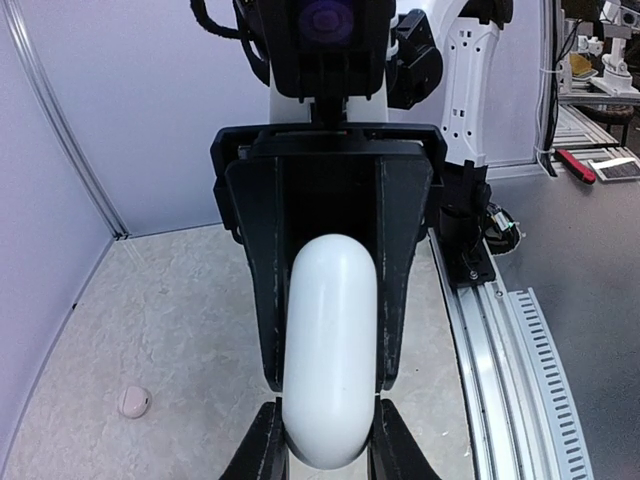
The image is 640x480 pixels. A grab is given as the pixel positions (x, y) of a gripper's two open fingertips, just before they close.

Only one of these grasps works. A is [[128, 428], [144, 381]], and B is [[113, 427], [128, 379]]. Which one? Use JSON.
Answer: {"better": "A", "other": "slips"}

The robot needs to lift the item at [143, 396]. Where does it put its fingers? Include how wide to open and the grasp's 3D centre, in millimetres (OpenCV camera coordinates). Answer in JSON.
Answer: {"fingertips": [[123, 422], [148, 385]], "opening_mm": 70, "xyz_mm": [-262, 232, 416]}

